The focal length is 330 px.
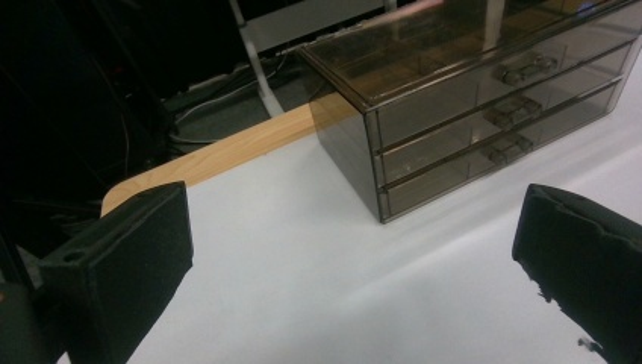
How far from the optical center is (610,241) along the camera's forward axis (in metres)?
0.06

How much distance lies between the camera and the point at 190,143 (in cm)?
158.0

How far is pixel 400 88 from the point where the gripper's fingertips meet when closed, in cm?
11.4

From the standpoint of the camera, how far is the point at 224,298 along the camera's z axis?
243 millimetres

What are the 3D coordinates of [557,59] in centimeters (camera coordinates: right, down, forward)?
(16.4, -8.5, 22.6)

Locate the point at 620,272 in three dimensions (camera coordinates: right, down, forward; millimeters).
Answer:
(56, 17, 61)

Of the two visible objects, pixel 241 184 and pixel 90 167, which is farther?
pixel 90 167

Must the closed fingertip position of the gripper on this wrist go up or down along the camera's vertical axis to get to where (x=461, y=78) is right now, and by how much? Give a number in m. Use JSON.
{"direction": "up", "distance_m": 0.072}

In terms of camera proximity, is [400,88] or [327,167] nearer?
[400,88]

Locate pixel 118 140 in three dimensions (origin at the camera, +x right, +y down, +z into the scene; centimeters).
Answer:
(-74.4, -15.6, 120.1)

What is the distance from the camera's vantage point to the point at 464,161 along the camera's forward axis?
0.25 metres

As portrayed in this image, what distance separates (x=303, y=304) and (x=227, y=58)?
6.500ft

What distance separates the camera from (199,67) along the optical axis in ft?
6.27

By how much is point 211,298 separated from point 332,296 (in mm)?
92

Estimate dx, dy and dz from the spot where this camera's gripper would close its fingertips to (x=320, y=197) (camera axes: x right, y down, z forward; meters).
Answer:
(-0.010, 0.006, 0.180)

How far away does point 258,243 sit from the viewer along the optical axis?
0.895 feet

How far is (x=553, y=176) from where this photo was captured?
25.5 cm

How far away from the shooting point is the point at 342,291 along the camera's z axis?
227 mm

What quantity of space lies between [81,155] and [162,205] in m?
1.29

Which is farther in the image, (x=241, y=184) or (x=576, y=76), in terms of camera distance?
(x=241, y=184)

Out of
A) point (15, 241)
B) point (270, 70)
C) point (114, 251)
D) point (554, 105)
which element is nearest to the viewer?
point (114, 251)

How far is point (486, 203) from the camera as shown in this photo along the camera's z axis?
0.25 m

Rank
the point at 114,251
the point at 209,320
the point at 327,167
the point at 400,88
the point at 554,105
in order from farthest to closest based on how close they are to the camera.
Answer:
the point at 327,167 > the point at 554,105 > the point at 209,320 > the point at 400,88 > the point at 114,251

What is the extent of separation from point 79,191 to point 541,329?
4.521ft

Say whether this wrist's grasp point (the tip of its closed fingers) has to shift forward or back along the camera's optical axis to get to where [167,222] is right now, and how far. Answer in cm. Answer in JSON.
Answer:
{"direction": "back", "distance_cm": 3.5}

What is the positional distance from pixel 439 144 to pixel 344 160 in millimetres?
79
